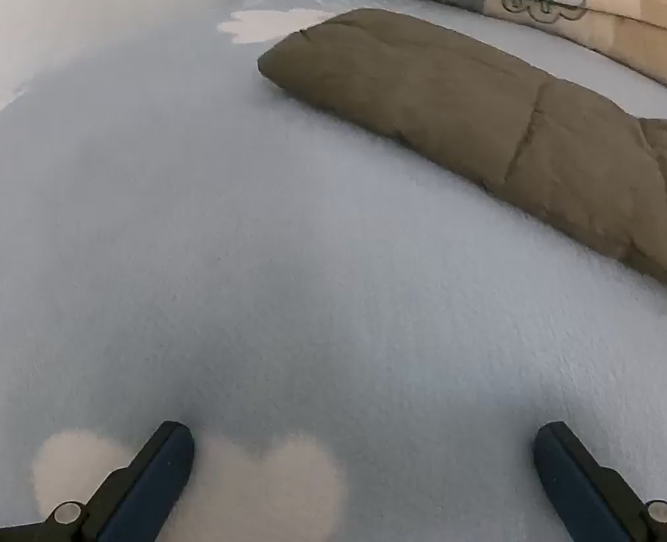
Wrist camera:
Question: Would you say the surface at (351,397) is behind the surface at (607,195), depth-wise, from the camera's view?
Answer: no

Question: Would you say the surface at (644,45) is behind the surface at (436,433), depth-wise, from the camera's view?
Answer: yes

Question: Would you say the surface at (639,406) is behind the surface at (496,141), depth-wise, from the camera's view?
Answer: no

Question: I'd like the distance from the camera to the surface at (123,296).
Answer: 10.0 cm

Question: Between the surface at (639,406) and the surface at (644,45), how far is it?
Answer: 42.2 cm

